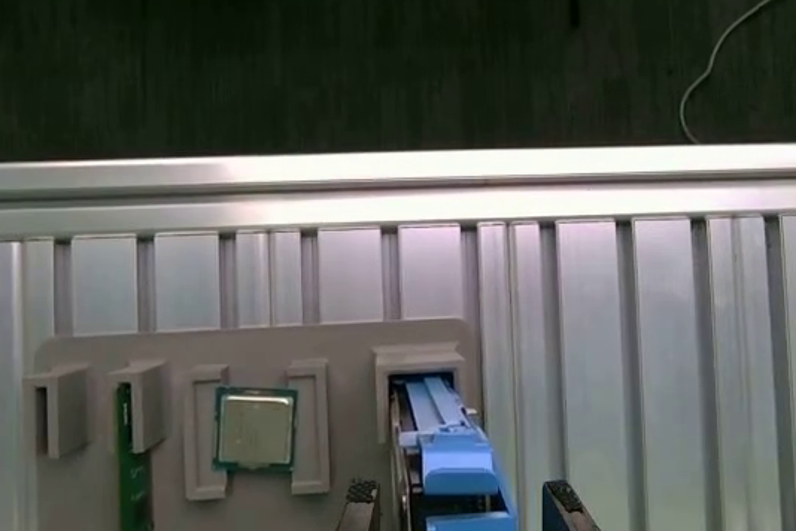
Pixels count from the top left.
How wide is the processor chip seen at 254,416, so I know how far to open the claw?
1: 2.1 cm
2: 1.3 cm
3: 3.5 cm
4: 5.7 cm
3
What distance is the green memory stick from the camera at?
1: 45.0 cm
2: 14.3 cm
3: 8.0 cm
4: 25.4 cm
4
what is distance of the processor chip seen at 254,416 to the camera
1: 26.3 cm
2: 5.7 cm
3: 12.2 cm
1
